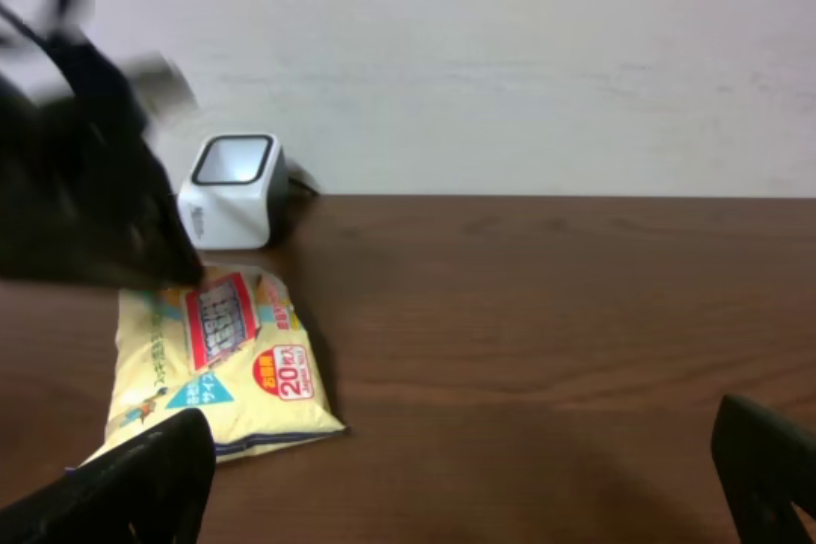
the wet-wipe pack ahead of fingertips along the approach axis: 19 centimetres
the wet-wipe pack offset from gripper (L/R): left 16 centimetres
